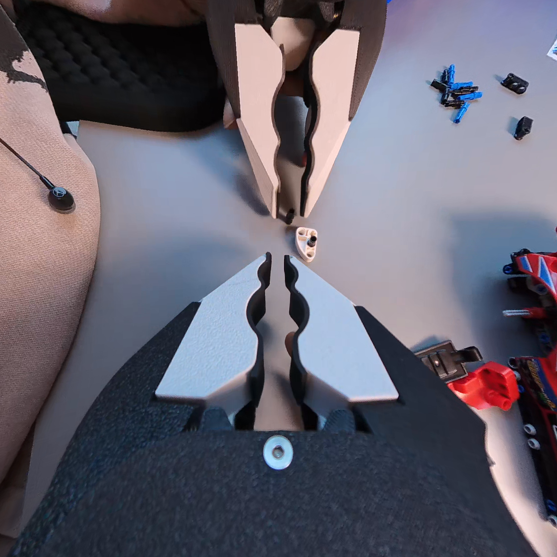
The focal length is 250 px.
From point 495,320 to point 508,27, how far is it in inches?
13.35

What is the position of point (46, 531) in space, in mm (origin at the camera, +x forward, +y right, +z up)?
(43, -40, -44)

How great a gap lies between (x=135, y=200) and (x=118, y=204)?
0.013 m

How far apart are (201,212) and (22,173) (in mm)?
100

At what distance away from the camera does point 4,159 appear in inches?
5.42

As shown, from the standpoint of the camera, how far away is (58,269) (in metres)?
0.149

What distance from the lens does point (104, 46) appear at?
0.658 ft

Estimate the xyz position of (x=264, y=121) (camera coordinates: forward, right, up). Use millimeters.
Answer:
(145, -8, 92)

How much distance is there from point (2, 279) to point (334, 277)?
0.191 meters

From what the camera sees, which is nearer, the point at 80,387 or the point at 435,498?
the point at 435,498

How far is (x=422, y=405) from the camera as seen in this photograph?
0.201ft

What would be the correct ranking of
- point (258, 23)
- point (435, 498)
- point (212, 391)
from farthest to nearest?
point (258, 23), point (212, 391), point (435, 498)

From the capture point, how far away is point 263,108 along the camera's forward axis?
14.2cm

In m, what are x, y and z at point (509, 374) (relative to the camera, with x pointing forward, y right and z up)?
(0.154, 0.146, -0.061)

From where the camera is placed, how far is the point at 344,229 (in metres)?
0.192

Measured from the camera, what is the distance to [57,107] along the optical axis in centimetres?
19.4

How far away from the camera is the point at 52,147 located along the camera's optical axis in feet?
0.524

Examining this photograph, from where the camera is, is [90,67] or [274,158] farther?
[90,67]

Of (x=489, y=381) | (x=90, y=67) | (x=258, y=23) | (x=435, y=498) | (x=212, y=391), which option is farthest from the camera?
(x=90, y=67)

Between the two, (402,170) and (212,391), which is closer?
(212,391)

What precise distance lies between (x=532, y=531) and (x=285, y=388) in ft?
0.547

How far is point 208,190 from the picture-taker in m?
0.194

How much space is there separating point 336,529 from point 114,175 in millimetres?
237
